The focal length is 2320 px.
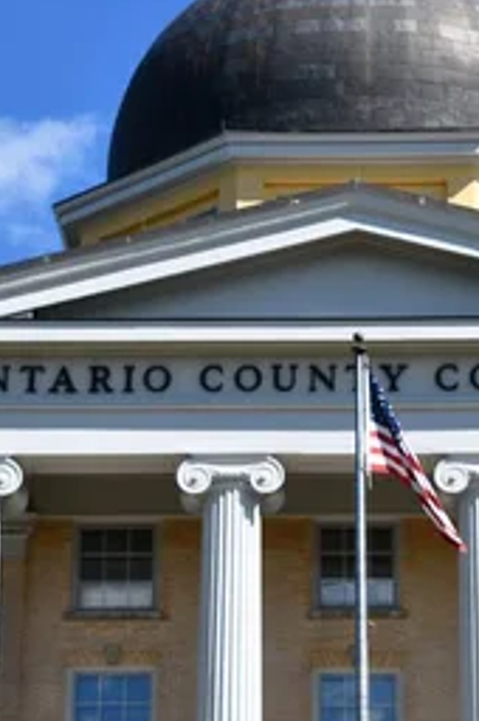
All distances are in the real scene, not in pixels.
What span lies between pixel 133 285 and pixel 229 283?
1231 mm

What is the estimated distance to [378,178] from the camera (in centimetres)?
3463

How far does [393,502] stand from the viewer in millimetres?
30960

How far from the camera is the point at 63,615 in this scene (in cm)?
3099

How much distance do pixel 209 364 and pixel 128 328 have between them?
114 centimetres

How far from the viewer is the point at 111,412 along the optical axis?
96.2 feet

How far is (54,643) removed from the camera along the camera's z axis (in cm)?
3086

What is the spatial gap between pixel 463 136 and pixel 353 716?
363 inches

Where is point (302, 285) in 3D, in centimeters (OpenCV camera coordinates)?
(82, -96, 2982)

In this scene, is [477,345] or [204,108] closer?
[477,345]

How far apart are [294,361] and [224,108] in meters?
8.06

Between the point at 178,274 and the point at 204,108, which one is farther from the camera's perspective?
the point at 204,108

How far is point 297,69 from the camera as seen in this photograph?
119ft

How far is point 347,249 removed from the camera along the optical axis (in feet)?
98.1

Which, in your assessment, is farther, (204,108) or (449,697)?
(204,108)

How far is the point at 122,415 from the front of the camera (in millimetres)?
29322

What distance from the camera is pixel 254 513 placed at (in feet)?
95.2

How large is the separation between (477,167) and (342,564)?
276 inches

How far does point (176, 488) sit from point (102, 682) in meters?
2.77

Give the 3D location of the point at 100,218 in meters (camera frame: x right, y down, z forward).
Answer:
(-2.20, -2.25, 36.78)

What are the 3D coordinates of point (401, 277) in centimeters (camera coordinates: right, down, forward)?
(209, -107, 2979)
